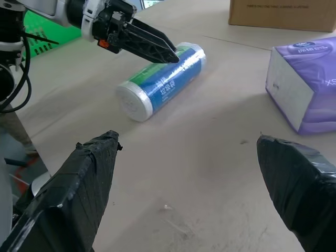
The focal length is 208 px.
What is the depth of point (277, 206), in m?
0.082
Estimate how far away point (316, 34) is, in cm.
38.0
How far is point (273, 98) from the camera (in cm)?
26.3
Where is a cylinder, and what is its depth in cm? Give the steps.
Pixel: (157, 83)
Edges: (150, 65), (175, 95)
Size in the image = sqrt((175 - 150)^2 + (95 - 65)^2) = 39 px
Physical size: about 5.3 cm
Depth = focal length * physical size / size in the image = 208 * 5.3 / 39 = 28.3 cm
